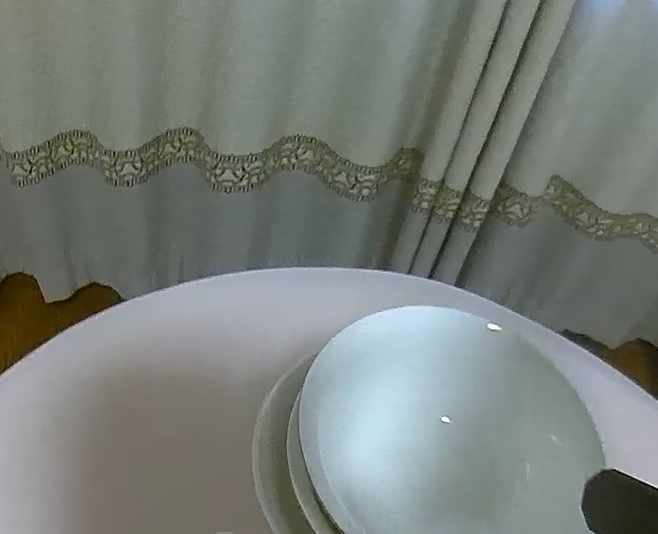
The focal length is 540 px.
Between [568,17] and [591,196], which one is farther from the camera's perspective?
[591,196]

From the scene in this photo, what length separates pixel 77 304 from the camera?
1364 millimetres

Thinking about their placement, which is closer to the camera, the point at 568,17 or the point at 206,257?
the point at 568,17

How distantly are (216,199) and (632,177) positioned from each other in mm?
875

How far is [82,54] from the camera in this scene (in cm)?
89.7

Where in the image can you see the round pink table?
(67, 502)

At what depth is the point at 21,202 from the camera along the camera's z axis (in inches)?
43.79

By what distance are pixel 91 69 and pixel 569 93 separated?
84.2 centimetres

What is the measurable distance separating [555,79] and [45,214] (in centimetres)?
106.1

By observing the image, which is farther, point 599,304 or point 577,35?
point 599,304

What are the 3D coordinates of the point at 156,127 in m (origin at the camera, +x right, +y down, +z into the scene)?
(-0.322, -0.280, 1.019)

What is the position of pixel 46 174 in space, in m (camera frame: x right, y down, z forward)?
(-0.585, -0.227, 1.070)

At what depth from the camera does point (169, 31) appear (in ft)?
2.90

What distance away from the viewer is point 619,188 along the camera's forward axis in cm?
111.0

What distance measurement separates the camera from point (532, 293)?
4.327ft

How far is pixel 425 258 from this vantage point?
3.959 ft

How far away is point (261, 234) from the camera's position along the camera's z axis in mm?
1193

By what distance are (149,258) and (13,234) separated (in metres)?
0.34
